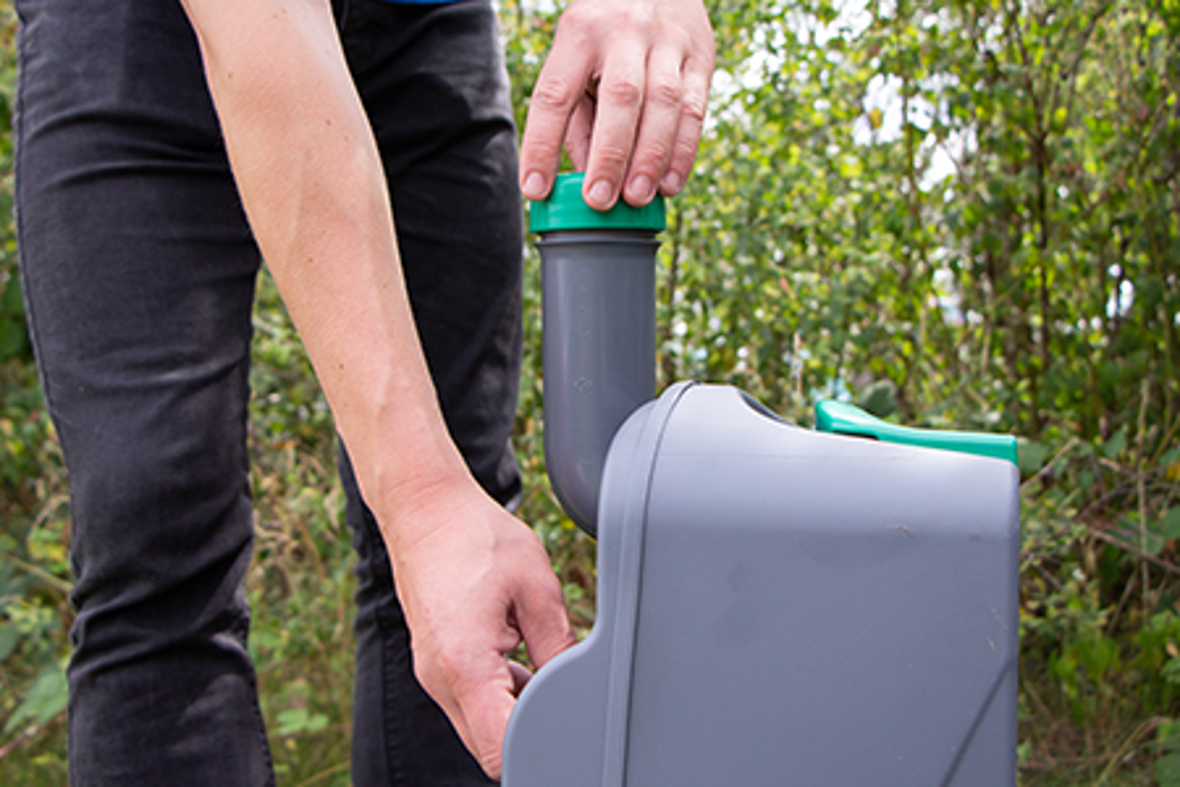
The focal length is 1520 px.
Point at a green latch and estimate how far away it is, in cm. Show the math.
Pixel: (908, 436)
Opposite edges: (816, 415), (1016, 452)
Apparent size = sqrt((1016 - 816)^2 + (452 - 415)^2) = 203 px
Actual size ≈ 10.5 cm
Distance = focal length * actual size / apparent size = 1520 * 10.5 / 203 = 78.6 cm
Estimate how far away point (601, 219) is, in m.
0.795
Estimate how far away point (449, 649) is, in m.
0.722
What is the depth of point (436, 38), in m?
1.027
